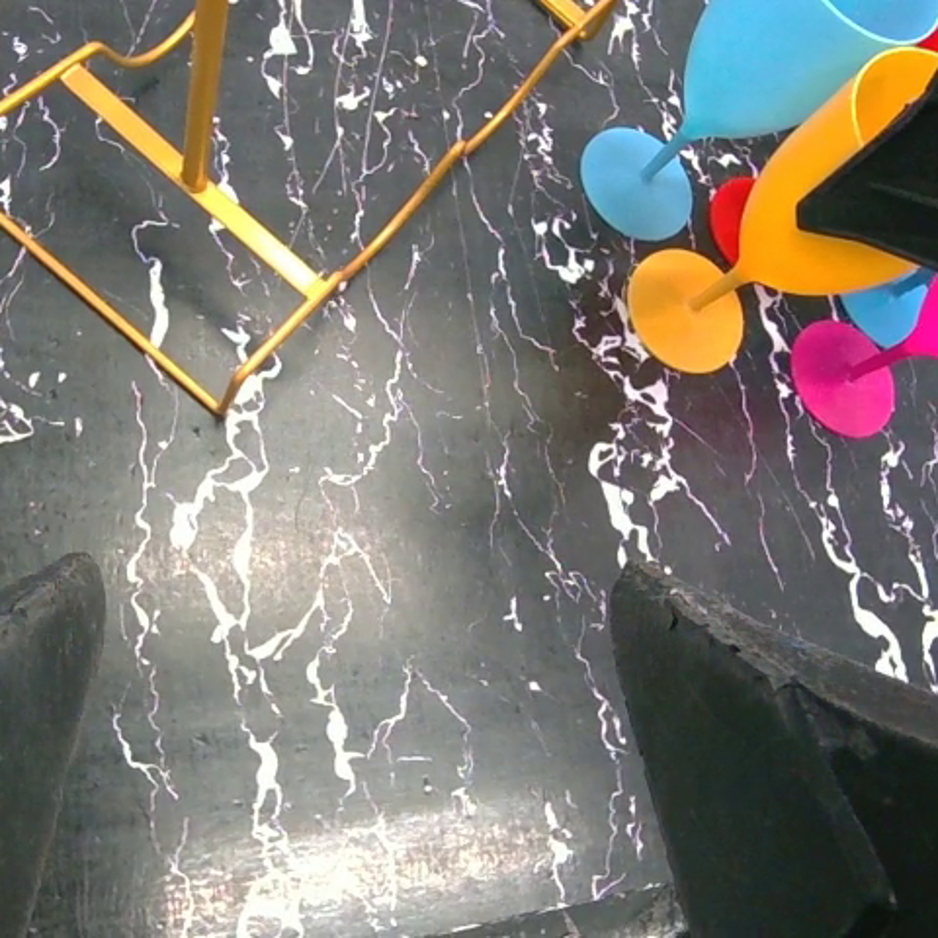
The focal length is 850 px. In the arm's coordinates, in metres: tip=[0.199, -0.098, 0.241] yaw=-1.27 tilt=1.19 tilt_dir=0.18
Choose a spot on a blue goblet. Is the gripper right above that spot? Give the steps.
Blue goblet: at (776, 49)
Spot straight below the gripper: (207, 667)
Gap right in the picture ≈ 0.208 m
Gap up in the picture ≈ 0.252 m
Picture right, in the arm's axes = (cos(yaw), sin(yaw)) = (cos(-1.27), sin(-1.27)) = (0.296, -0.955)
Picture up, in the arm's axes = (-sin(yaw), cos(yaw)) = (0.955, 0.296)
Move = gap right * picture right + gap up * picture up = 0.208 * (0.296, -0.955) + 0.252 * (0.955, 0.296) = (0.302, -0.124) m
New position = tip + move = (0.199, -0.098) + (0.302, -0.124) = (0.501, -0.222) m
Length of the move = sqrt(0.302^2 + (-0.124)^2) = 0.326 m
Lined up (within 0.02 m)? 0.326 >= 0.02, so no
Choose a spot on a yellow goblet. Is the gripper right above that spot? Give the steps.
Yellow goblet: at (817, 264)
Spot straight below the gripper: (207, 667)
Gap right in the picture ≈ 0.233 m
Gap up in the picture ≈ 0.165 m
Picture right, in the arm's axes = (cos(yaw), sin(yaw)) = (cos(-1.27), sin(-1.27)) = (0.296, -0.955)
Picture up, in the arm's axes = (-sin(yaw), cos(yaw)) = (0.955, 0.296)
Move = gap right * picture right + gap up * picture up = 0.233 * (0.296, -0.955) + 0.165 * (0.955, 0.296) = (0.227, -0.174) m
New position = tip + move = (0.199, -0.098) + (0.227, -0.174) = (0.426, -0.272) m
Length of the move = sqrt(0.227^2 + (-0.174)^2) = 0.286 m
Lined up (within 0.02 m)? 0.286 >= 0.02, so no
